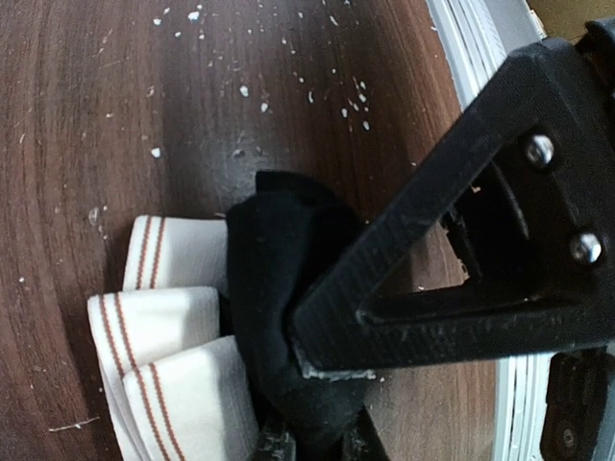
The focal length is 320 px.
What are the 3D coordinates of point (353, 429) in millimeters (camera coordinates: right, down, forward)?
(9, 46, 70)

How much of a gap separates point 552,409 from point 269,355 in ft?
0.362

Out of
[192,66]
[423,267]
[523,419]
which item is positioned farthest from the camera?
[523,419]

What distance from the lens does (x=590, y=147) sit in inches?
1.71

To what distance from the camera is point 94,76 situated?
80mm

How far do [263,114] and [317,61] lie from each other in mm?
44

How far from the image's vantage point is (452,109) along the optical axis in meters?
0.197

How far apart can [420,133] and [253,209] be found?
13.0cm

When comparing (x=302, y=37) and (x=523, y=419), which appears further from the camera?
(x=523, y=419)

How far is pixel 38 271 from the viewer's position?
69mm

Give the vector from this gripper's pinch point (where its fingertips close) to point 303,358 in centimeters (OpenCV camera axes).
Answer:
(-0.4, -2.6, -2.2)

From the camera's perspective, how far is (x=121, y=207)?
0.279ft

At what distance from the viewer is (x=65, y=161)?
0.075m

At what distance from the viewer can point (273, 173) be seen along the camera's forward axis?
111mm

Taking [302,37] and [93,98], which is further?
[302,37]

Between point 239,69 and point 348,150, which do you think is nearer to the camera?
point 239,69

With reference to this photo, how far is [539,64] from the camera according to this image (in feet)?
0.150

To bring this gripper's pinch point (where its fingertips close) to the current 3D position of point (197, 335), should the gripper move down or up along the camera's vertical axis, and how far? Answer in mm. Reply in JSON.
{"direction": "up", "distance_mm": 27}

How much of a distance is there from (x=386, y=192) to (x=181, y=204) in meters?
0.093

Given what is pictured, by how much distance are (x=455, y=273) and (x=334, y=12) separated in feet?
0.528

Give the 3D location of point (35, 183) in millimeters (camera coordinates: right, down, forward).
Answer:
(-82, -17, 69)

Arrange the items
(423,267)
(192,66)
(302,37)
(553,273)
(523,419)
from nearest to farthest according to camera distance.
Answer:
(553,273)
(192,66)
(302,37)
(423,267)
(523,419)

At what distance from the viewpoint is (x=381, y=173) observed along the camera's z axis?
0.148 meters

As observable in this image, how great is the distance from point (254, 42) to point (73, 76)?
0.237ft

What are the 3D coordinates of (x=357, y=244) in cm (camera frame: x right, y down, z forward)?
(0.8, 0.1, 6.4)

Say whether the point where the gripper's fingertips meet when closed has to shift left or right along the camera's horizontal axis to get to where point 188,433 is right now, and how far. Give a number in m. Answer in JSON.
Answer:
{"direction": "left", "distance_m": 0.035}

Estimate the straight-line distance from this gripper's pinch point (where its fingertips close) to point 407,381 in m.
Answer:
0.073
